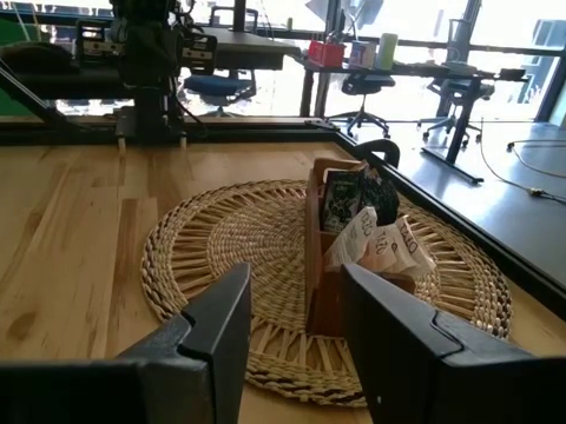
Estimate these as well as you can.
The distance between the lens and the spot at pixel 271,356 is 0.286 m.
The spot at pixel 98,256 appears at a camera distance of 0.369 m.
The spot at pixel 372,405 appears at a camera distance of 0.086 m.
From the lens, the spot at pixel 185,32 is about 0.522 m away.
